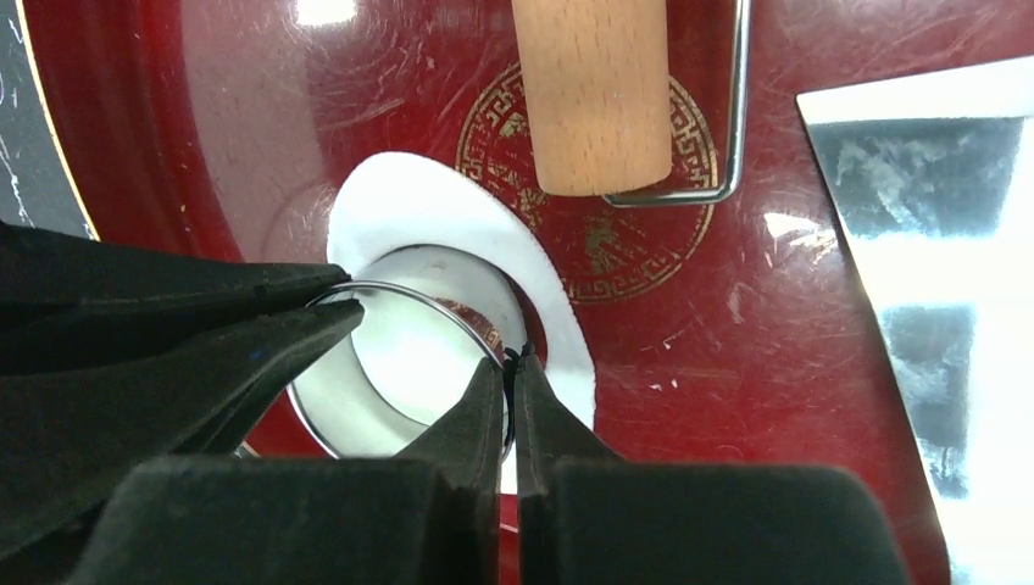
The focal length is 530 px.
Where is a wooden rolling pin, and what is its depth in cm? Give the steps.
Location: (590, 42)
Edges: (527, 98), (667, 93)
Span in the image = sqrt((667 - 527)^2 + (98 - 93)^2) = 140 px
Real span: about 2.8 cm
Depth = focal length * real span / span in the image = 530 * 2.8 / 140 = 10.6 cm
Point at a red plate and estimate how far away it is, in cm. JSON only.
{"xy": [224, 104], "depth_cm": 16.1}
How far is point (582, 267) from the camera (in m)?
0.151
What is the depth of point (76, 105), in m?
0.152
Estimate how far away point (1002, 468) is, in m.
0.119
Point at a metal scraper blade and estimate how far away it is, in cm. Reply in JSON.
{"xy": [924, 137], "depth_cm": 11.3}
